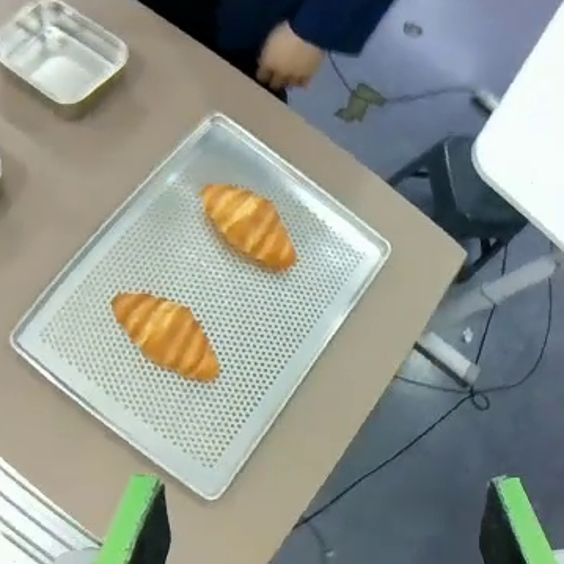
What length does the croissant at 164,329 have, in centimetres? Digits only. 12.3
